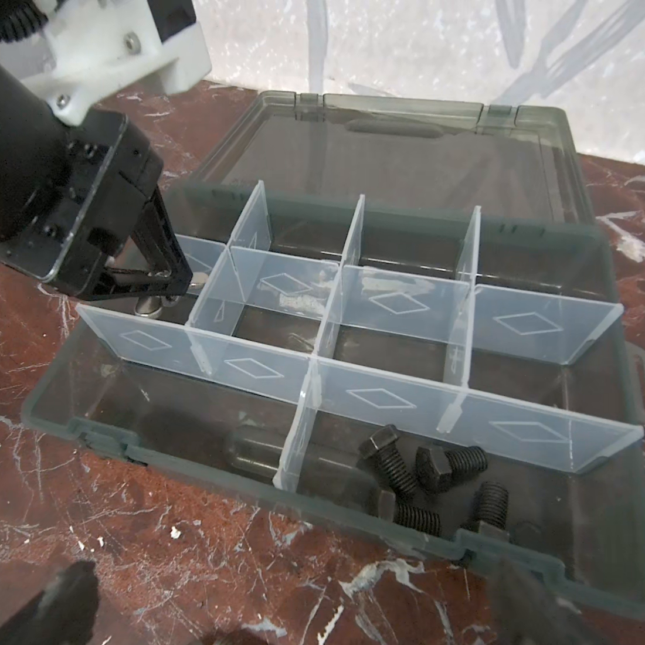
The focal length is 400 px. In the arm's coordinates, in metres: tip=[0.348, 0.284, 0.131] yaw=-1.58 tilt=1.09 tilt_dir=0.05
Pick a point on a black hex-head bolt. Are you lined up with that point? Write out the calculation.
Black hex-head bolt: pixel (430, 465)
Spot straight below the gripper: (313, 619)
Offset right in the picture ≈ 0.063 m
Offset up in the picture ≈ 0.061 m
Picture right, in the arm's axes = (cos(yaw), sin(yaw)) = (cos(-1.58), sin(-1.58)) = (-0.009, -1.000)
Picture up, in the arm's axes = (-sin(yaw), cos(yaw)) = (1.000, -0.009)
Move = offset right × picture right + offset up × picture up = 0.063 × (-0.009, -1.000) + 0.061 × (1.000, -0.009) = (0.060, -0.064) m
Target = tip + move = (0.348, 0.284) + (0.060, -0.064) = (0.408, 0.220) m
Length of the move = √(0.060² + (-0.064)²) = 0.088 m
Lined up (within 0.02 m)? 0.088 ≥ 0.02, so no
